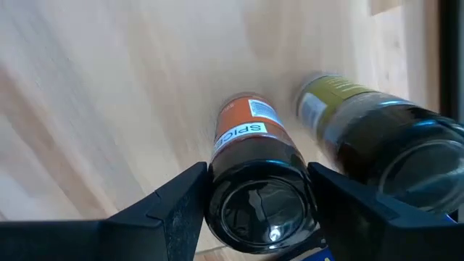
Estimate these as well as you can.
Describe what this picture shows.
A gripper's black fingers are on either side of a jar with a black lid, with another jar beside it on a pale wooden surface.
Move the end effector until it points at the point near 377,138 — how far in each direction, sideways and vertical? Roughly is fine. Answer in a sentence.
Aiming the tool tip at the point near 377,138 without moving forward requires 43 mm right and 22 mm up.
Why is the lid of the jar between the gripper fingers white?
It isn't white; that lid is black.
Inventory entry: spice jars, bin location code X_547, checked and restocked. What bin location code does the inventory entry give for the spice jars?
X_547
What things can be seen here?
Two dark-lidded jars, gripper fingers, a wooden surface
